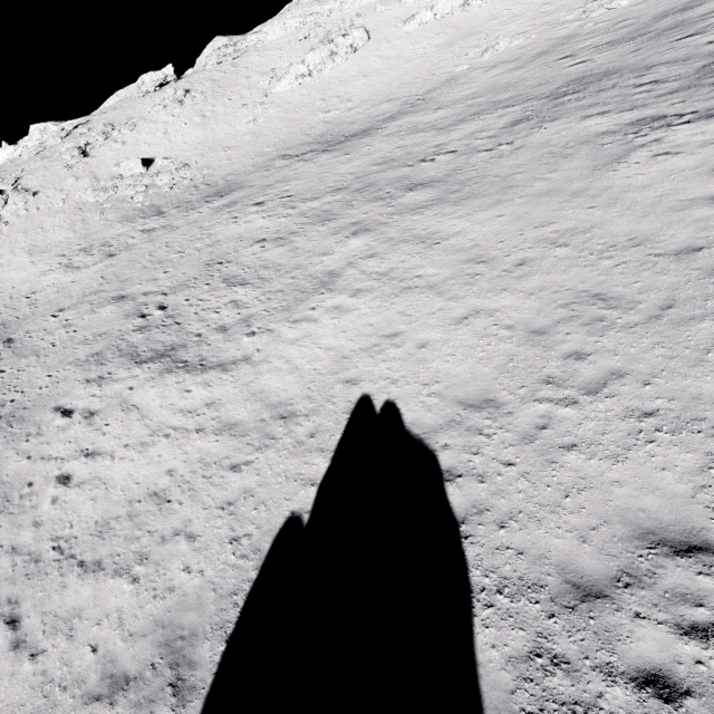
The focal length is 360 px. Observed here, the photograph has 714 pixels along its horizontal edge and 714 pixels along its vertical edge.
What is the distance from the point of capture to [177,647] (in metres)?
7.27

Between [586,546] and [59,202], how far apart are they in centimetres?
4524

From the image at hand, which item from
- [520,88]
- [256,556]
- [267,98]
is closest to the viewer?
[256,556]

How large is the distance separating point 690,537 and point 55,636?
12949 millimetres

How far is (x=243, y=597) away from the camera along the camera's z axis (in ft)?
24.9

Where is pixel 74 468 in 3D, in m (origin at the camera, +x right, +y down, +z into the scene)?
(-9.43, 3.70, 11.90)

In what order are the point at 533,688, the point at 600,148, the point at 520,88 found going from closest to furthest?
1. the point at 533,688
2. the point at 600,148
3. the point at 520,88

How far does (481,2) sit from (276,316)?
44959 mm

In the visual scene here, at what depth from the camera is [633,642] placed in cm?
505

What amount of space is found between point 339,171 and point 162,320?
14.4m

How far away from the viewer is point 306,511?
8.60 m

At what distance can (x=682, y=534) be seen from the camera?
5594mm

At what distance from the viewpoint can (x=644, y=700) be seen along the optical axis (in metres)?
4.66

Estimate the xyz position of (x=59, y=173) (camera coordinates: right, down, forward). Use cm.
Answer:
(-3053, -1884, 3666)

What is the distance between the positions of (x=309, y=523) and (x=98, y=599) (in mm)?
5452

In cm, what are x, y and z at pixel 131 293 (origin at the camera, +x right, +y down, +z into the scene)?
(-1238, -345, 1956)

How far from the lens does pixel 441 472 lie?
794 centimetres

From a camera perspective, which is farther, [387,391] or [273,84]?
[273,84]

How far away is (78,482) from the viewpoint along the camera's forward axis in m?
11.4

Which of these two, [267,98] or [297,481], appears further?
[267,98]

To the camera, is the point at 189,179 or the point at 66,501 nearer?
the point at 66,501

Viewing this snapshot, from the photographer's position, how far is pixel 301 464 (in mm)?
9555

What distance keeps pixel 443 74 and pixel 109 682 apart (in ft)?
141
